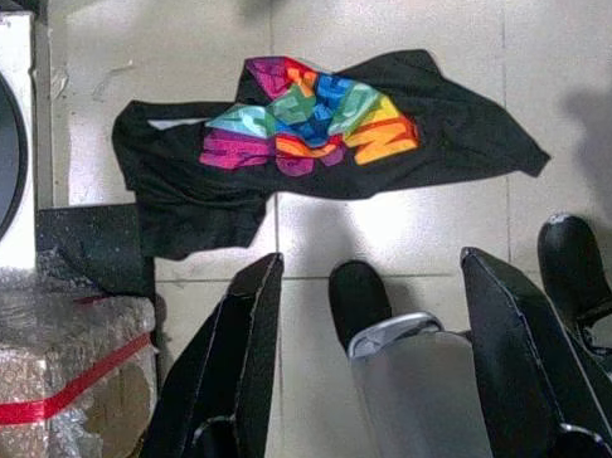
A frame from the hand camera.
Q1. From this vantage point, how far off is the surface at 354,167?
A1. about 24.1 in

Q2. Roughly how far is the surface at 86,115 from the surface at 320,451 in the actual scene?
A2. about 20.2 in

Q3. From the camera, how far is the surface at 320,451?
A3. about 25.5 in

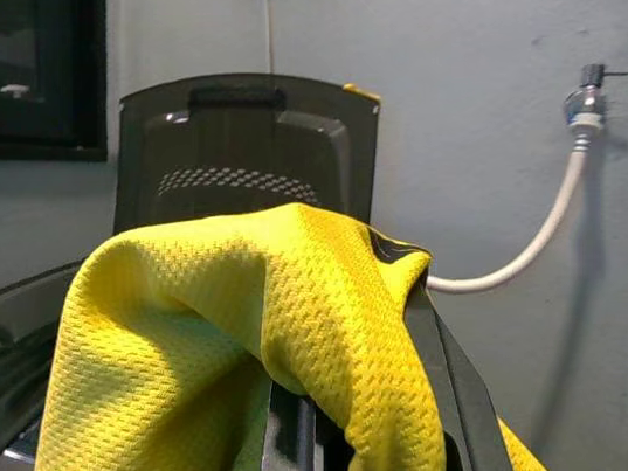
Q4. From this vantage point, how far off is the surface at 575,440?
A4. about 28.6 in

Q5. Roughly how far is the surface at 252,304 from the surface at 211,54 in the actual scene?
A5. about 34.8 in

Q6. From the camera, how far is the surface at 211,54?
A6. about 34.0 in

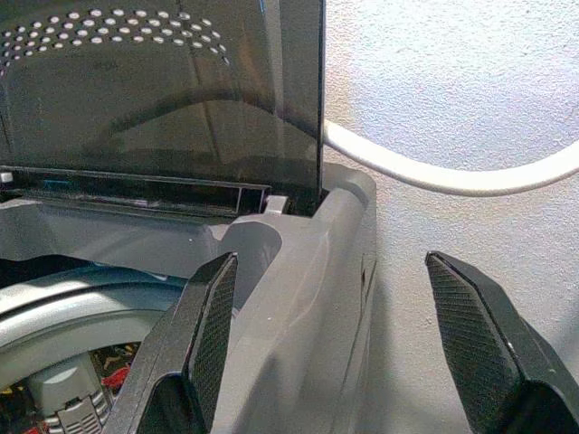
Q7. From this vantage point, how far off is the surface at 90,36?
A7. about 12.4 in

Q8. Roughly how far is the surface at 59,178 from the surface at 61,252 in the actual scene?
A8. about 3.4 in

Q9. From the camera, how far is the surface at 393,99?
A9. about 16.2 in

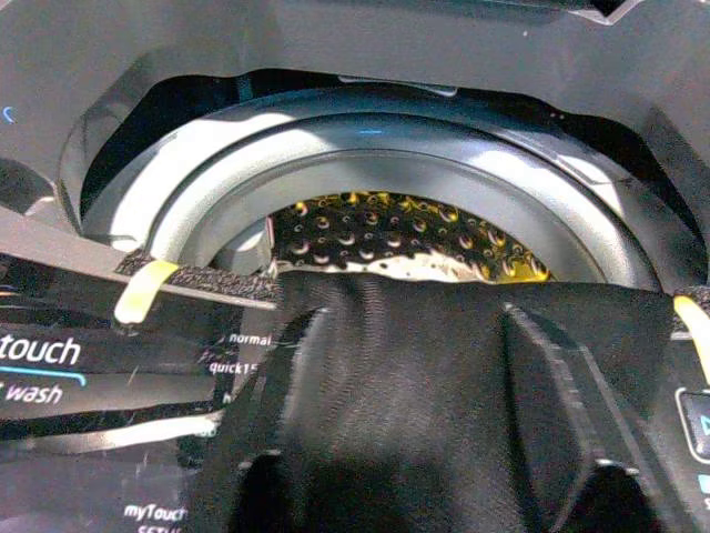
Q10. From this vantage point, how far off is the surface at 95,489?
A10. about 3.6 in

Q11. Roughly how far is the surface at 676,21 from the surface at 602,267 in the actual scene?
A11. about 7.7 in

Q12. From the camera, how far is the surface at 676,21?
A12. about 11.5 in

